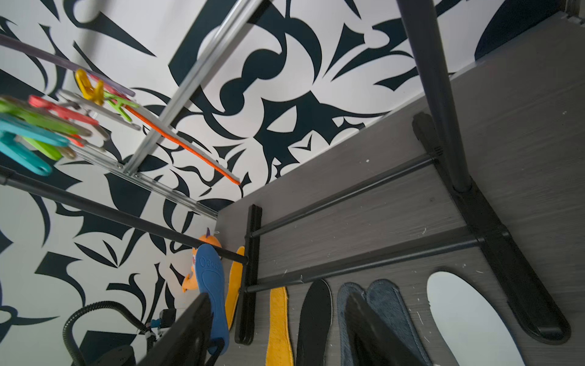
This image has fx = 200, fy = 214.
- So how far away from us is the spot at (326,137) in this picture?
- around 0.650 m
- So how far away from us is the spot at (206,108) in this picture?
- around 0.592 m
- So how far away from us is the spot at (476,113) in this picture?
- around 0.401 m
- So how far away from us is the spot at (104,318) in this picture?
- around 0.626 m
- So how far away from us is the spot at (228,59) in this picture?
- around 0.490 m
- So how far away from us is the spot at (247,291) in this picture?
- around 0.579 m
